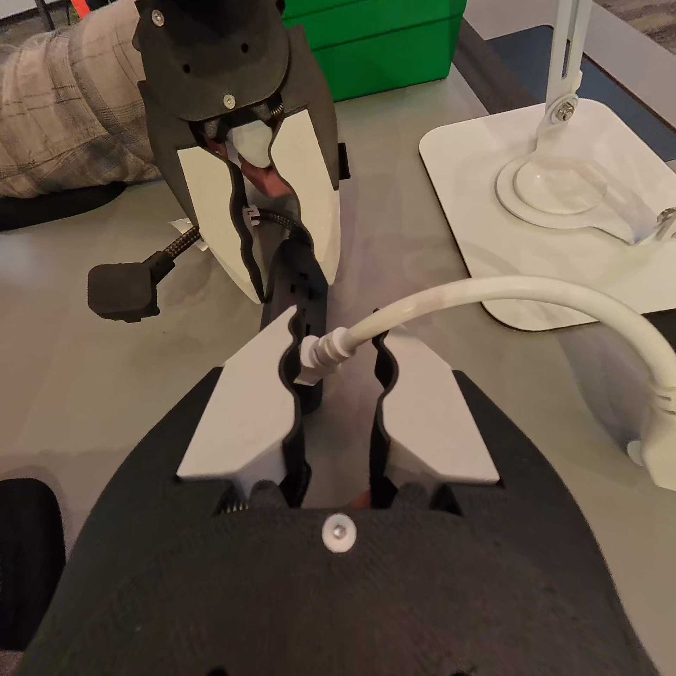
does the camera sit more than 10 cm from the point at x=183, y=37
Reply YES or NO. YES.
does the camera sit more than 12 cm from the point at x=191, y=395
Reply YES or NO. NO.
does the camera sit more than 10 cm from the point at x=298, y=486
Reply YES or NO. YES.
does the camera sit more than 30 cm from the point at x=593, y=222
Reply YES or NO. NO.
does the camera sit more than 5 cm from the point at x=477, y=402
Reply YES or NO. YES.
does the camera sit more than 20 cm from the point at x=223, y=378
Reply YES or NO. NO.
